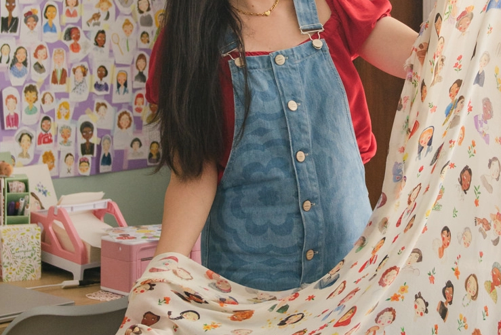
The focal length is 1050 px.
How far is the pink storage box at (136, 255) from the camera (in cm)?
251.2
